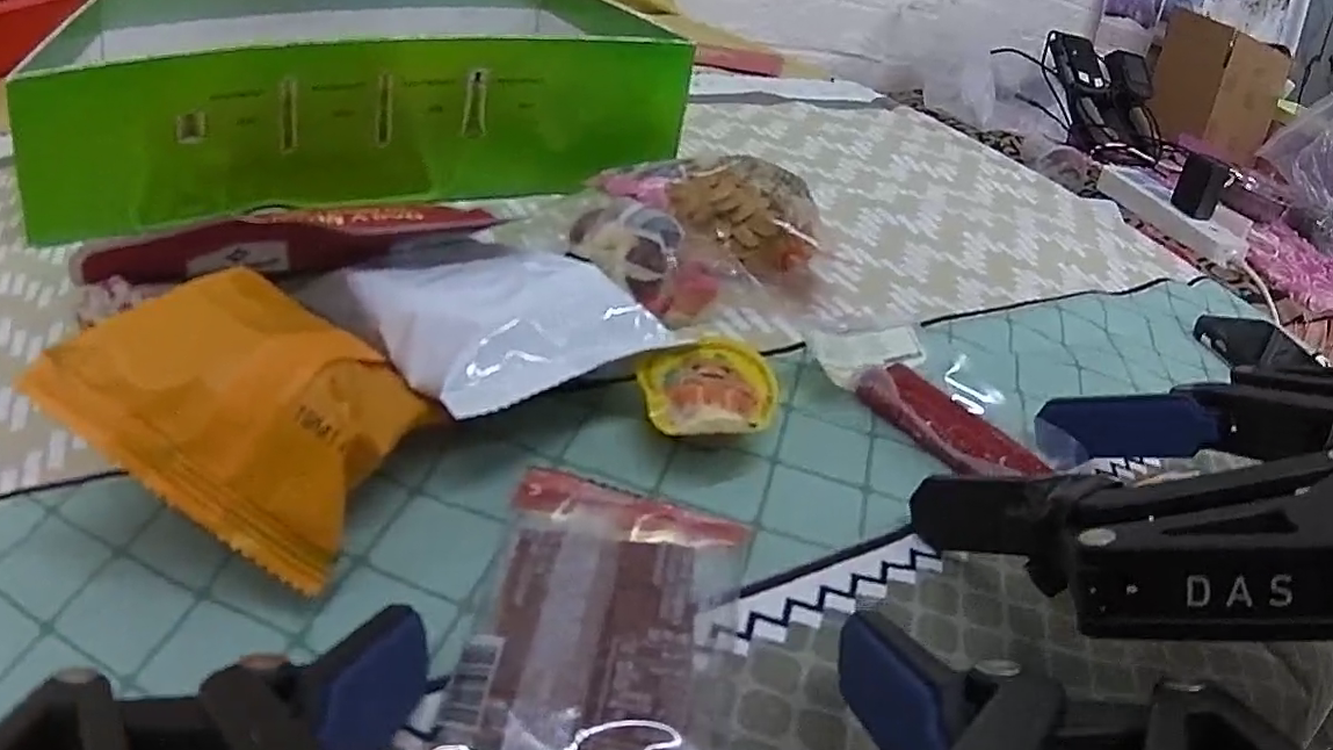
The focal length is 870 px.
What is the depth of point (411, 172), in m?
0.322
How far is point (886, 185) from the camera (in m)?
0.442
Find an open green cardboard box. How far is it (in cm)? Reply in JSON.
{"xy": [348, 131], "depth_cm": 30.1}
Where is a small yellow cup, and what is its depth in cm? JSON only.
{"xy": [704, 398], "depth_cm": 22.0}
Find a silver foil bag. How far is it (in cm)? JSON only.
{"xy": [499, 329], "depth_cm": 20.6}
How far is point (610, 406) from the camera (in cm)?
23.7
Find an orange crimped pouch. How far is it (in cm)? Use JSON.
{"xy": [244, 422], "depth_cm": 15.0}
